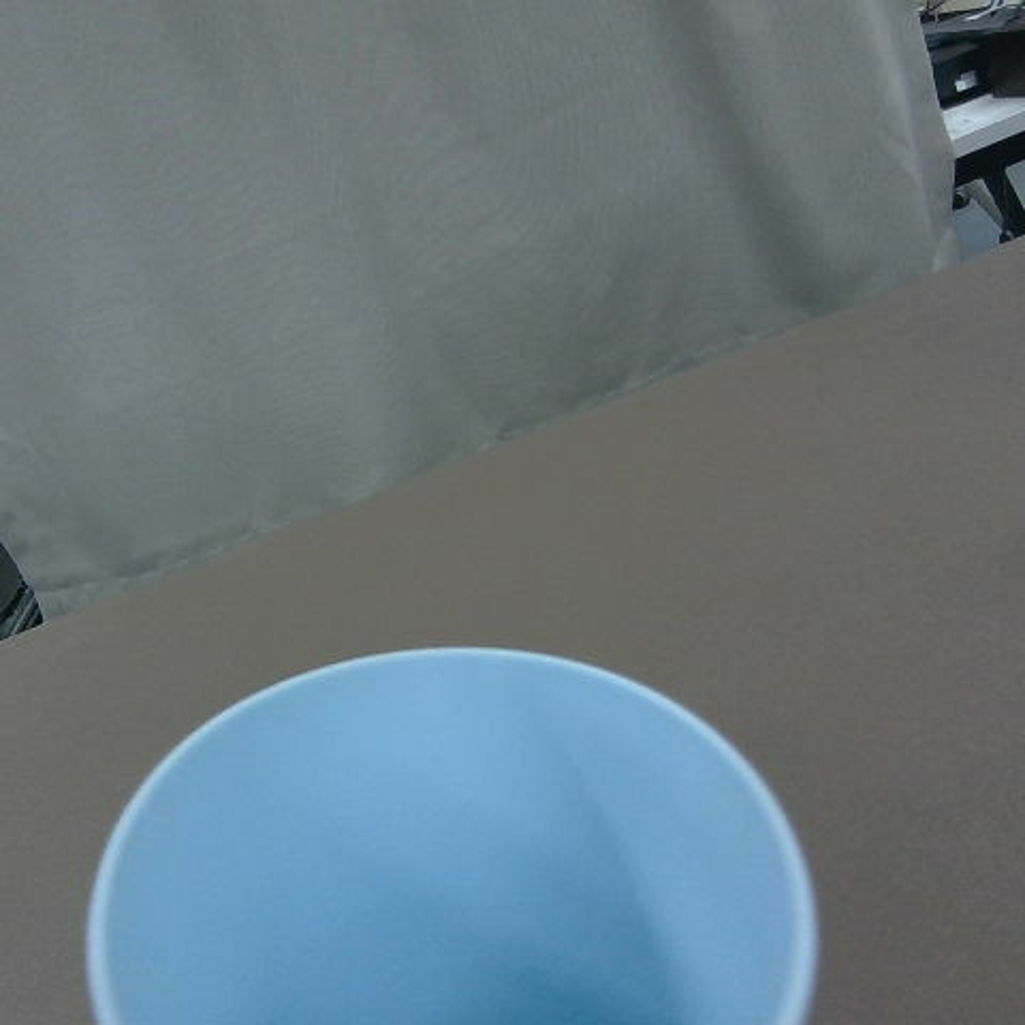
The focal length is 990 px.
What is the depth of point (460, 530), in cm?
40.3
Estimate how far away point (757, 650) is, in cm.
26.7
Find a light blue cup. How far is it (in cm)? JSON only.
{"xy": [449, 833], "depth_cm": 17.0}
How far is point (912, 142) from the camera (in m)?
0.963
